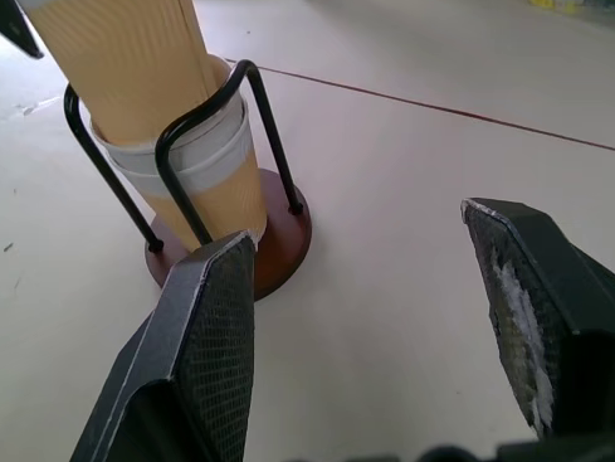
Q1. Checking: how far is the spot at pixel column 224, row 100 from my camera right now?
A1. about 184 mm

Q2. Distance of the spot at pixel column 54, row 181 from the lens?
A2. about 340 mm

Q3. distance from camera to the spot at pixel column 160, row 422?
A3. about 64 mm

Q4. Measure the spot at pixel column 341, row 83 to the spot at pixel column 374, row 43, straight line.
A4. about 60 mm

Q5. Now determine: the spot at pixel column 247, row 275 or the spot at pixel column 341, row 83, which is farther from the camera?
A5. the spot at pixel column 341, row 83

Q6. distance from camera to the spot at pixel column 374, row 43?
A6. about 407 mm

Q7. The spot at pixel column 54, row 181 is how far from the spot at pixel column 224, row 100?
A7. about 212 mm

